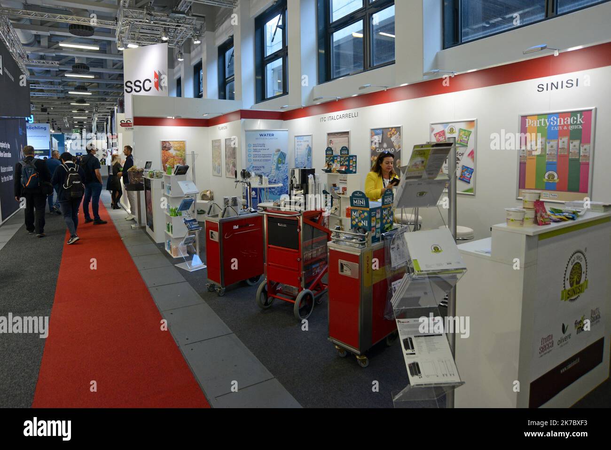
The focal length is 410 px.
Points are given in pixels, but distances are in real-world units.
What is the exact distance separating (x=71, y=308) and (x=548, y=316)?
4.40 meters

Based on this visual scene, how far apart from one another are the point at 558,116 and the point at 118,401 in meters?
4.73

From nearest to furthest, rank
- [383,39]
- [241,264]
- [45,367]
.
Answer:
[45,367] → [241,264] → [383,39]

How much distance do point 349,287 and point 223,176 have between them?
7.96 m

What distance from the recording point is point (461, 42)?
5.82 metres

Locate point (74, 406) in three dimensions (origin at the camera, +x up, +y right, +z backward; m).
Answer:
(-1.16, -1.46, -2.62)

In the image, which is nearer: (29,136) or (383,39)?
(383,39)

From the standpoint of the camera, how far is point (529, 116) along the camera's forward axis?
454cm

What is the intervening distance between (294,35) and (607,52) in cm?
589

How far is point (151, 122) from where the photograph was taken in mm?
10383

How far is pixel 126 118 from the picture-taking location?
38.1ft

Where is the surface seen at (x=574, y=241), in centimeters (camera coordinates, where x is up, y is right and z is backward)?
(-10, 157, -241)

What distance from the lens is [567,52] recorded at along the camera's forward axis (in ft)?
13.7

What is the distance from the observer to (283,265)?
4.09 meters

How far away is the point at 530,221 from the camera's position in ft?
7.10

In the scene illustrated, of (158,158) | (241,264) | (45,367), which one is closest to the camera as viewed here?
(45,367)

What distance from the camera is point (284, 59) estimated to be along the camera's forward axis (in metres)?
9.90

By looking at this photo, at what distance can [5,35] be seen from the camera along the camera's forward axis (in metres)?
10.3

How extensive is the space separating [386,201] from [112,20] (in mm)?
11490

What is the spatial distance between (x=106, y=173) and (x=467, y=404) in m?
28.3

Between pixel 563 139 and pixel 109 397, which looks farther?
pixel 563 139

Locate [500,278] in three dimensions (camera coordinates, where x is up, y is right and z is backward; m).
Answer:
(-0.28, 1.02, -2.16)

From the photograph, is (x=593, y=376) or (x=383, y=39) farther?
(x=383, y=39)
